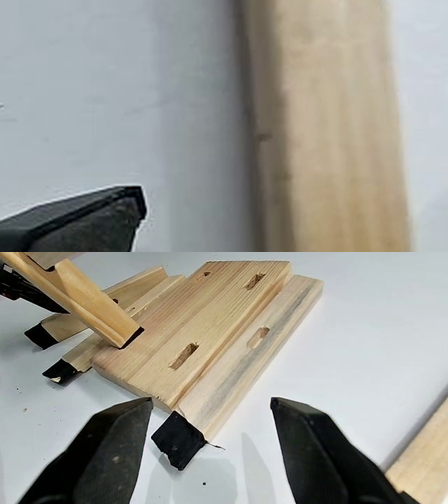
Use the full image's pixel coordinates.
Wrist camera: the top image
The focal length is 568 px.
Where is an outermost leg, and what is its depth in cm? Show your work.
Position in the image: (307, 13)
Edges: (257, 133), (397, 119)
Apparent size = sqrt((397 - 257)**2 + (133 - 119)**2) = 141 px
Actual size ~ 2.7 cm
Depth = focal length * actual size / apparent size = 568 * 2.7 / 141 = 10.9 cm
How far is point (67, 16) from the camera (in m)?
0.112
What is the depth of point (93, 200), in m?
0.084
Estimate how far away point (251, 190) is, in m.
0.113
